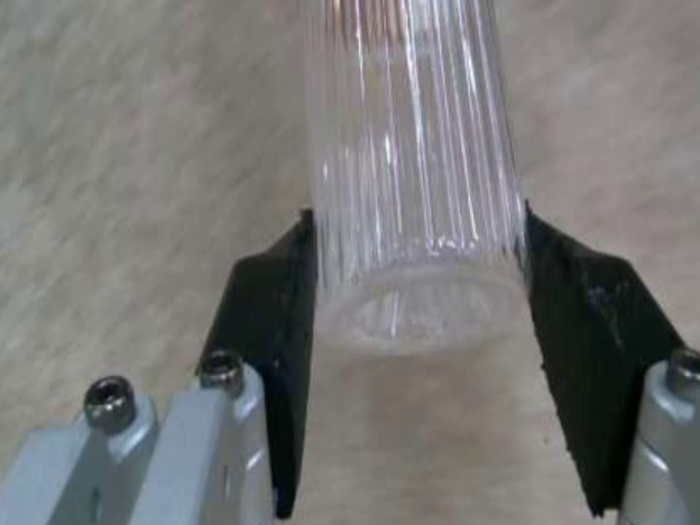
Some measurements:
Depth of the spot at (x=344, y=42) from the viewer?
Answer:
about 0.124 m
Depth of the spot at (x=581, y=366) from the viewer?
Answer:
about 0.097 m
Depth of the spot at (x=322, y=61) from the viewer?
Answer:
about 0.128 m
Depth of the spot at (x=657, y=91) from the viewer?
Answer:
about 0.265 m
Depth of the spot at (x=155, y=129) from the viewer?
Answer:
about 0.206 m
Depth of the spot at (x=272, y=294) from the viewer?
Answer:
about 0.099 m
